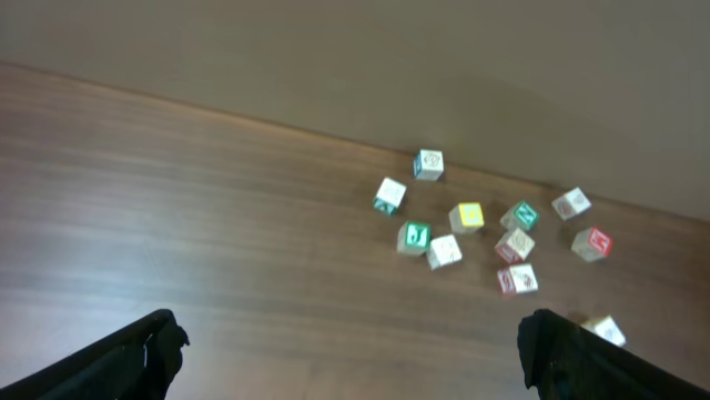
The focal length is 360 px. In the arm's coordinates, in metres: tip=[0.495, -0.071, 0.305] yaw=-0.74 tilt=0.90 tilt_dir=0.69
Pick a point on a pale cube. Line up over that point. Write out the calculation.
Pale cube: pixel (445, 251)
Where the gripper would land: (301, 358)
Offset right in the picture ≈ 0.160 m
Offset up in the picture ≈ 0.117 m
Picture right, in the arm's axes = (cos(yaw), sin(yaw)) = (cos(-0.74), sin(-0.74)) = (0.738, -0.674)
Picture up, in the arm's axes = (-sin(yaw), cos(yaw)) = (0.674, 0.738)
Move = offset right × picture right + offset up × picture up = 0.160 × (0.738, -0.674) + 0.117 × (0.674, 0.738) = (0.197, -0.021) m
Goal = tip + move = (0.495, -0.071) + (0.197, -0.021) = (0.692, -0.092) m
Distance to move = √(0.197² + (-0.021)²) = 0.198 m
Lined up before the move (within 0.02 m)? 0.198 ≥ 0.02, so no
